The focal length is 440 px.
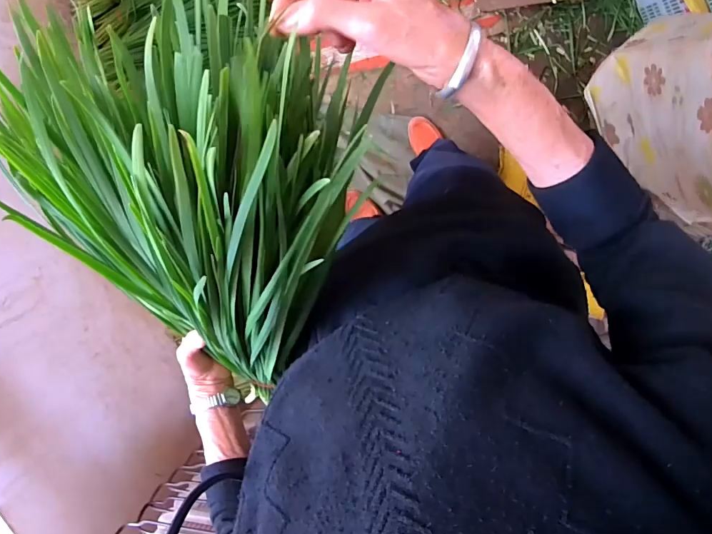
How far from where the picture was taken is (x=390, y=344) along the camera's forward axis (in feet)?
0.91

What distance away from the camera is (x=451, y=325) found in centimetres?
25.4

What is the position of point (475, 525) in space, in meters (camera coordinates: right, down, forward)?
(0.049, 0.099, 0.142)

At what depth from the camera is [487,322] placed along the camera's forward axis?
24.3cm

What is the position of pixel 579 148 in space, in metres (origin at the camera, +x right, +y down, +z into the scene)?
(0.151, -0.072, 0.255)

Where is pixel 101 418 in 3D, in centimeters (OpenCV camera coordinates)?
(-58.2, 38.2, 86.9)

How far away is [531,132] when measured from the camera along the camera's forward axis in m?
0.25

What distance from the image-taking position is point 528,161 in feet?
0.93

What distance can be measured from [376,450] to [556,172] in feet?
0.69

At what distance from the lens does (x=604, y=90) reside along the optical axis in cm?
78.0

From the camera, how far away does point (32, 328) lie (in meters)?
0.73

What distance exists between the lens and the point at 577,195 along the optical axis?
0.28m

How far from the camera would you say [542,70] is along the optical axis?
1130 millimetres
